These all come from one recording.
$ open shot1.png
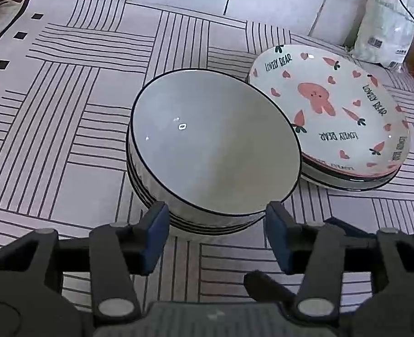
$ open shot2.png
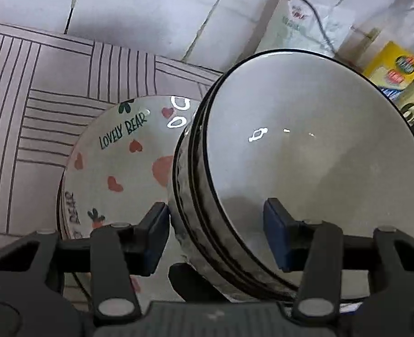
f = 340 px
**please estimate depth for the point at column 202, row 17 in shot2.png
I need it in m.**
About 0.360 m.

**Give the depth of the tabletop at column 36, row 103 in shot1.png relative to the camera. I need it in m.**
About 0.325 m.

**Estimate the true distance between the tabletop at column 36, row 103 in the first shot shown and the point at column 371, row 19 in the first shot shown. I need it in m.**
About 0.484 m.

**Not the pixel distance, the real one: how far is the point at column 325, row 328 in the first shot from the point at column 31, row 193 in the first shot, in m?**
About 0.275 m.

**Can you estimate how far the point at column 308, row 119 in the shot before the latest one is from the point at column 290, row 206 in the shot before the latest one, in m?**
About 0.102 m.

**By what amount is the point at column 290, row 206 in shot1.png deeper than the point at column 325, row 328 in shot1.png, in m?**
About 0.259 m.

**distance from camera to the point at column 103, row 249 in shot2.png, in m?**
About 0.088 m.

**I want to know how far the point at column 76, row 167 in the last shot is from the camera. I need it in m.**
About 0.203 m.

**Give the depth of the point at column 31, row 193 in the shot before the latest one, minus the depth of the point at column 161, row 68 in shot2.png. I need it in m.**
-0.098 m.

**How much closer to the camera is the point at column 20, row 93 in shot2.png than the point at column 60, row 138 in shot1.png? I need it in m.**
0.046 m.

